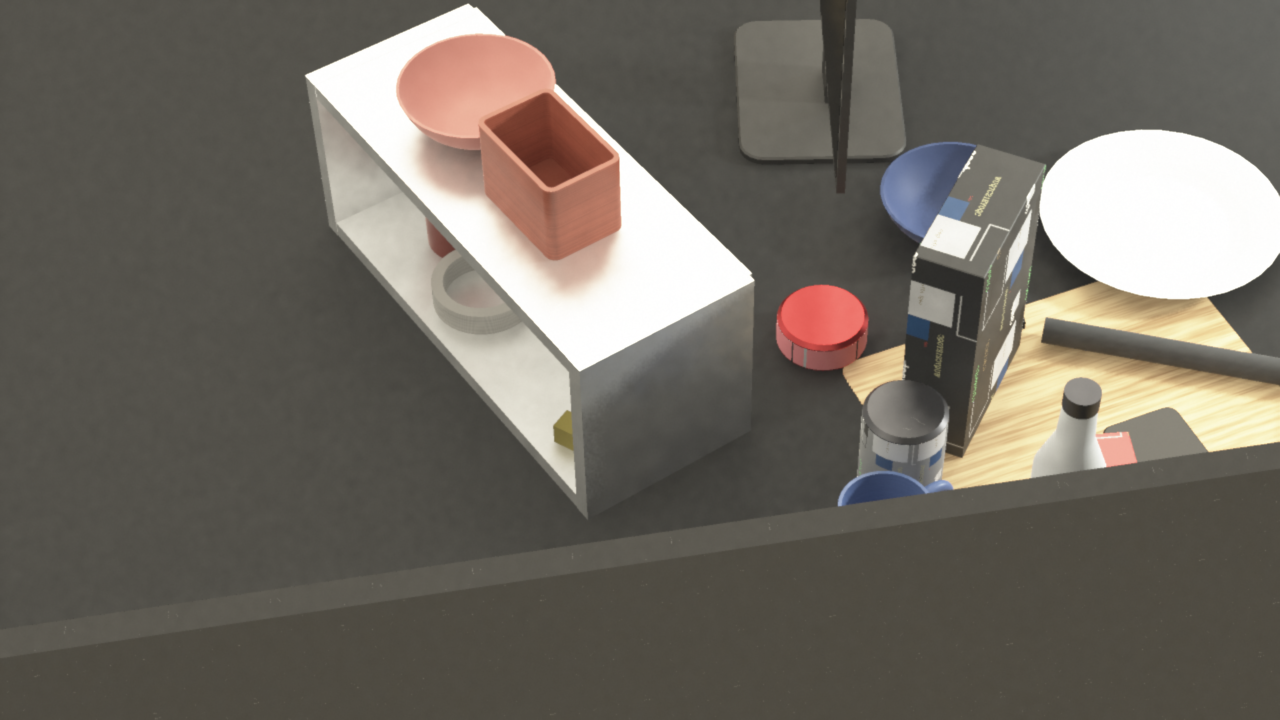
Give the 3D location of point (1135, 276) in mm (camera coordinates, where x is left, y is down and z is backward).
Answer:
(-475, -80, -2276)

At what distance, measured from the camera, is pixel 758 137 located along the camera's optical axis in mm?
2420

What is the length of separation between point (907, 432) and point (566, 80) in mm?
676

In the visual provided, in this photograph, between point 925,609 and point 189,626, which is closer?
point 189,626

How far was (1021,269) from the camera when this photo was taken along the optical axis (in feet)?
6.923

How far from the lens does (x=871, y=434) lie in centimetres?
202.4

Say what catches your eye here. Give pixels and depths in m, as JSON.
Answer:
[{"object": "monitor", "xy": [799, 96], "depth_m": 2.461}, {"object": "bin", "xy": [555, 160], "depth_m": 2.124}]

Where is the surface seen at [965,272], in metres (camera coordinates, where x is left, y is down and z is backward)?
(-0.270, -0.073, -1.972)

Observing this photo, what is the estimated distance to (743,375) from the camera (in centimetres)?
210.2

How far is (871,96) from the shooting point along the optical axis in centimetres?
245.9

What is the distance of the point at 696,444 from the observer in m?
2.126

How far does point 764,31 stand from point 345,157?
508 millimetres

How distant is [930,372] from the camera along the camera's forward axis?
6.809 feet

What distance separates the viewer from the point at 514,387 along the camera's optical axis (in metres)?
2.183

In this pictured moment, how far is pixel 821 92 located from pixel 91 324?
2.552 ft

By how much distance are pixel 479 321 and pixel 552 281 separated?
0.207 m

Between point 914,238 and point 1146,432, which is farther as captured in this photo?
point 914,238

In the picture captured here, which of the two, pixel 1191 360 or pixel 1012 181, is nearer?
pixel 1012 181
